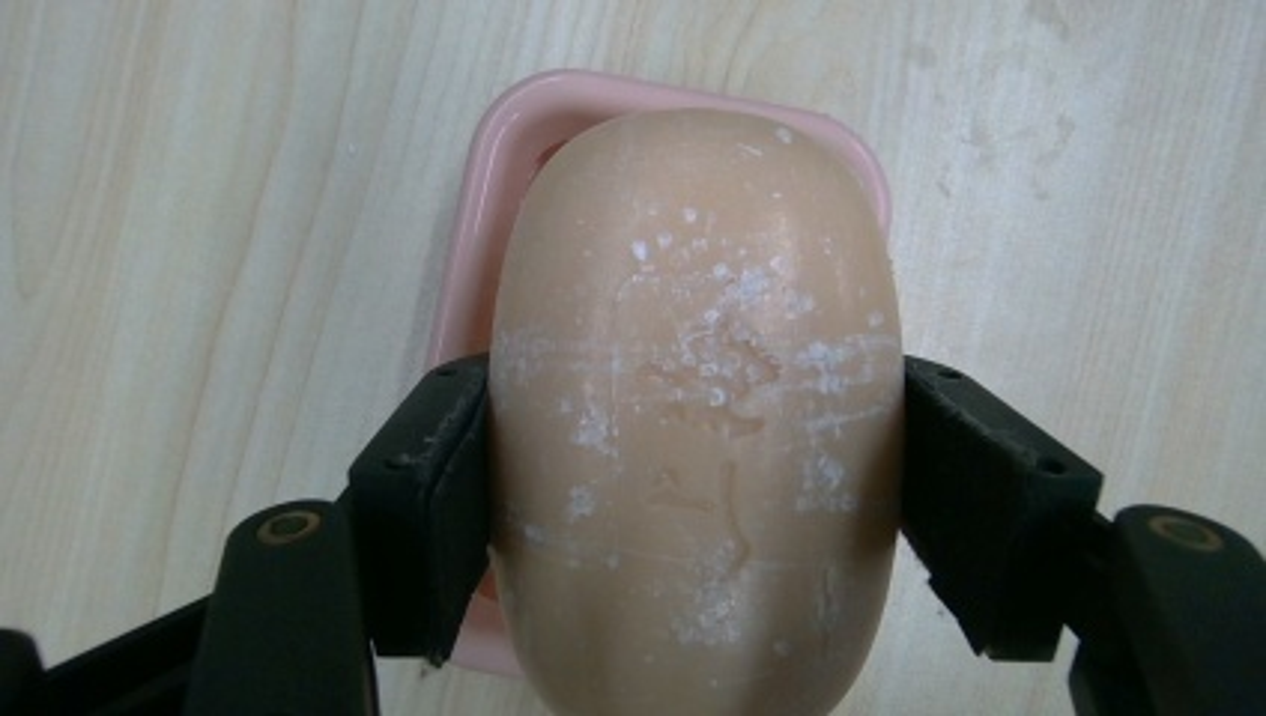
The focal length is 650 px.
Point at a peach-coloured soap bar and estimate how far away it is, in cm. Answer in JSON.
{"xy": [697, 329], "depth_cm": 7.4}
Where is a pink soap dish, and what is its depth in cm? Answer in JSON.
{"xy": [565, 99], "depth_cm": 13.3}
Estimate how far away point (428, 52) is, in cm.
16.0
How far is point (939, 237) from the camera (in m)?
0.16
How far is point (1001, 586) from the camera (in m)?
0.07
